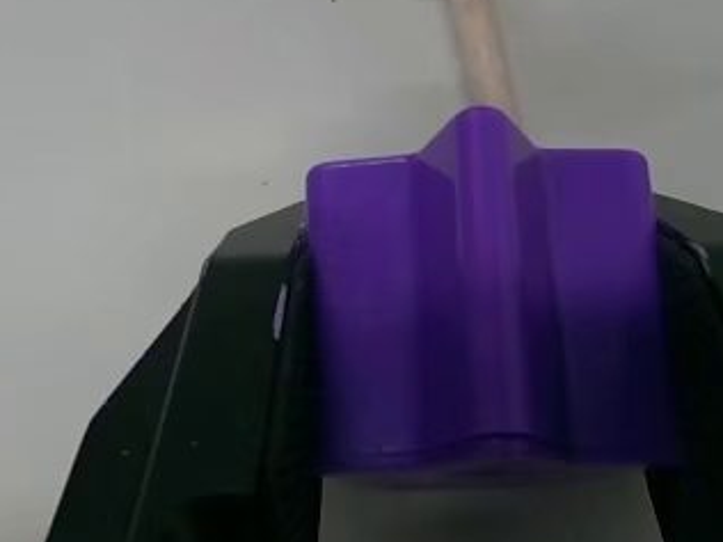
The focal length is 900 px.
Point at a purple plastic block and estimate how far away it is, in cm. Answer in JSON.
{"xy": [490, 339], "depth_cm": 7.3}
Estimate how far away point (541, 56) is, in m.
0.114
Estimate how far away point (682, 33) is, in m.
0.115
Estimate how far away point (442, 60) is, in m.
0.115
